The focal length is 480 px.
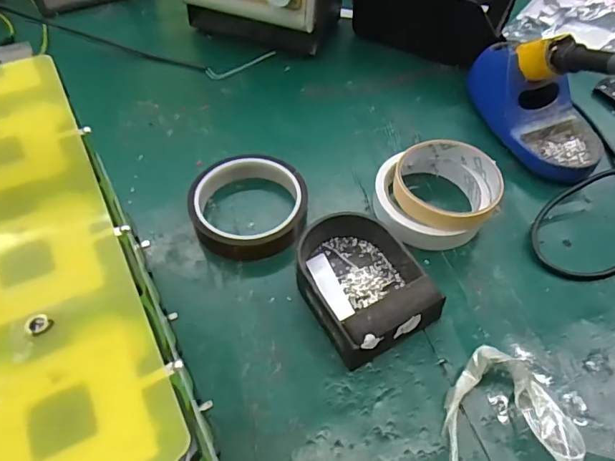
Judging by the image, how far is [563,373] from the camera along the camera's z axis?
310 mm

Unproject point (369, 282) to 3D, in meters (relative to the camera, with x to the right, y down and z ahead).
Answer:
(0.045, 0.038, 0.345)

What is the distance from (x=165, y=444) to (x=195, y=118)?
362 millimetres

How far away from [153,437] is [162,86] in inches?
15.94

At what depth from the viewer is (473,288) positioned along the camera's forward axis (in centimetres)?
34.9

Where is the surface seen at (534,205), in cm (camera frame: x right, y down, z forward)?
(19.7, -2.1, 40.3)

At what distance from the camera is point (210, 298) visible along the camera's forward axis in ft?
1.15

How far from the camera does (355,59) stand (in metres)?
0.51

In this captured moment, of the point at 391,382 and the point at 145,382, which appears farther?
the point at 391,382

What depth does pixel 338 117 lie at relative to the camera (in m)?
0.47

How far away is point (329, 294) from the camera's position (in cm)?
34.3

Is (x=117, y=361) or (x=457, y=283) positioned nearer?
(x=117, y=361)

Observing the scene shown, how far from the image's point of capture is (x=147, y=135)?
1.465 feet

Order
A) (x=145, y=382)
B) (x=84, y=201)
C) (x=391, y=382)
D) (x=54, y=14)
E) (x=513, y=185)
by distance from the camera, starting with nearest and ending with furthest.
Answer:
(x=145, y=382) → (x=84, y=201) → (x=391, y=382) → (x=513, y=185) → (x=54, y=14)

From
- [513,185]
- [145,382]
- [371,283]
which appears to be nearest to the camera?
[145,382]

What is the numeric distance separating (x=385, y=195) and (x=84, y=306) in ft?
0.81

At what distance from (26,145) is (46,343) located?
0.11 meters

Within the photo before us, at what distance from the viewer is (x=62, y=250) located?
8.01 inches

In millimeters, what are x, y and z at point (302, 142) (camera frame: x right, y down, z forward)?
(-4, -82, 448)

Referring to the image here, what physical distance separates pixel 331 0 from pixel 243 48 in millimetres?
109

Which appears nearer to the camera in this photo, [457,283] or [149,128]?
[457,283]

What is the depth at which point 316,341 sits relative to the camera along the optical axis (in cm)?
32.8

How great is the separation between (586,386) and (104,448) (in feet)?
0.96
